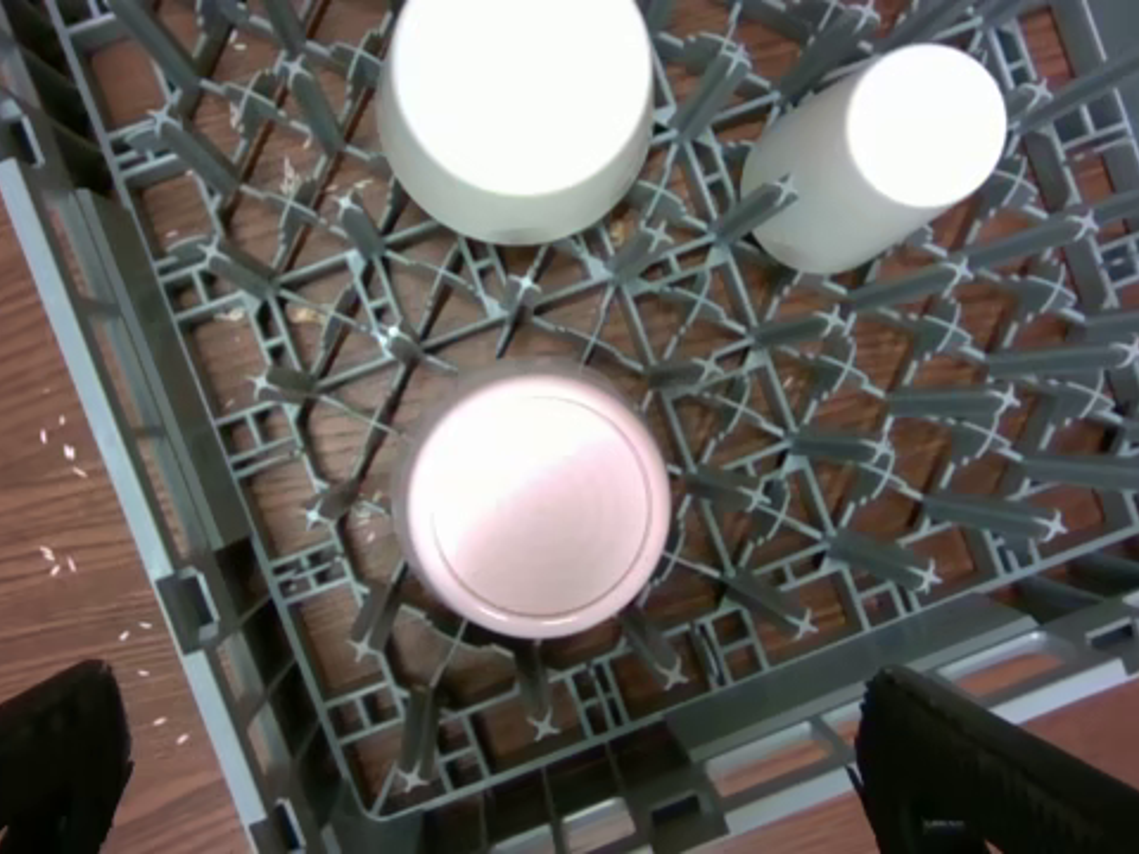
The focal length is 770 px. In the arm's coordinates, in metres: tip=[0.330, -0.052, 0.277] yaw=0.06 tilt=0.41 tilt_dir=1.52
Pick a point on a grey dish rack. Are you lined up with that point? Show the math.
Grey dish rack: pixel (952, 428)
Going straight down, the gripper lands at: (467, 507)
Offset right in the image ≈ 0.235 m
Offset up in the image ≈ 0.027 m
Image right, in the arm's axes = (cos(yaw), sin(yaw)) = (cos(0.06), sin(0.06)) = (0.998, 0.060)
Image up, in the arm's axes = (-sin(yaw), cos(yaw)) = (-0.060, 0.998)
Move = offset right × image right + offset up × image up = 0.235 × (0.998, 0.060) + 0.027 × (-0.060, 0.998) = (0.233, 0.041) m
Target = tip + move = (0.330, -0.052) + (0.233, 0.041) = (0.563, -0.011) m
Length of the move = √(0.233² + 0.041²) = 0.237 m
Lined up (within 0.02 m)? 0.237 ≥ 0.02, so no
